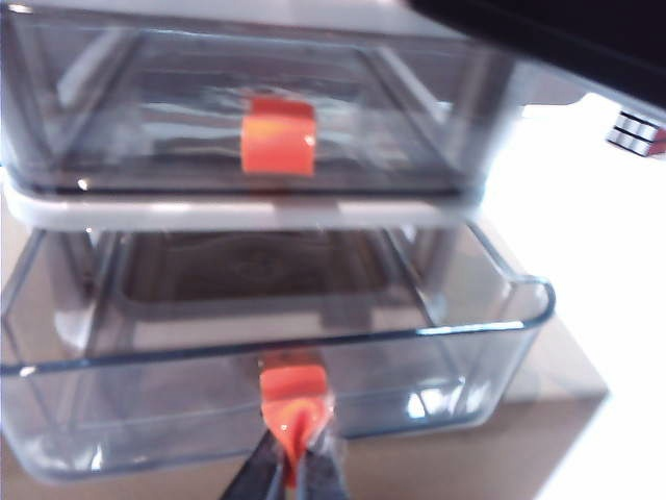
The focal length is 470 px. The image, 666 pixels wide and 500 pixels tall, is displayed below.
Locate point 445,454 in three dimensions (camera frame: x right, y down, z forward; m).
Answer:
(0.036, 0.071, 0.166)

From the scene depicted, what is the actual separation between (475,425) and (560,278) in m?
0.251

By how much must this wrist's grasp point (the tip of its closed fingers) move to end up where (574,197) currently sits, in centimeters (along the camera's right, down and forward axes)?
(25.2, -9.4, 40.0)

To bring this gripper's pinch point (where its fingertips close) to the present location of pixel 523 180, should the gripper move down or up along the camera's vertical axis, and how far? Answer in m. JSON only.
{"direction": "up", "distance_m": 0.114}

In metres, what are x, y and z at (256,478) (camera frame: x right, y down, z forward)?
(-0.014, 0.038, 0.079)

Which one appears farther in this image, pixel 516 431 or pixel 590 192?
pixel 590 192

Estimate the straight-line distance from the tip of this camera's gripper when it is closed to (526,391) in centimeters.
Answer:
9.2

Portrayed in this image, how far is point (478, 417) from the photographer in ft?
0.484

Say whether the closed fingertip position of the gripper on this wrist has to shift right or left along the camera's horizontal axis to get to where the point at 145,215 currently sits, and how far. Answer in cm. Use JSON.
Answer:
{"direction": "left", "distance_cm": 3.2}

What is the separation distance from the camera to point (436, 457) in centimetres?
16.7

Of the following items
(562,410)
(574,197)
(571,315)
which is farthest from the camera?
(574,197)

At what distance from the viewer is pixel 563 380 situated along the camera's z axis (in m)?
0.160

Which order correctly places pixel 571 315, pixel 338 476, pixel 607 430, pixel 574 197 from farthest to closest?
pixel 574 197, pixel 571 315, pixel 607 430, pixel 338 476

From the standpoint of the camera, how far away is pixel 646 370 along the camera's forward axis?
0.298m

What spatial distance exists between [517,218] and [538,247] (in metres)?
0.048

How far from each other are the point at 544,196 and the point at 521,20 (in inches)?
17.01

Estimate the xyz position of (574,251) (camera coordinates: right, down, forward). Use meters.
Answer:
(0.199, 0.000, 0.405)

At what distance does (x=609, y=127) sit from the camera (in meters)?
0.665

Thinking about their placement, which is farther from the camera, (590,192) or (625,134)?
(625,134)

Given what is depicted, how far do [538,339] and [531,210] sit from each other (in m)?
0.312

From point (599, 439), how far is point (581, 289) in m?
0.138

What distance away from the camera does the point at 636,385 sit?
0.936 feet

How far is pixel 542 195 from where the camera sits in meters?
0.488

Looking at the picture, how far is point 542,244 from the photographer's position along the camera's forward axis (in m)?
0.408

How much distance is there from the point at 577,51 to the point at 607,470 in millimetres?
227

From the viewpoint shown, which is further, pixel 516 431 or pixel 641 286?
pixel 641 286

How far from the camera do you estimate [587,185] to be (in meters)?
0.522
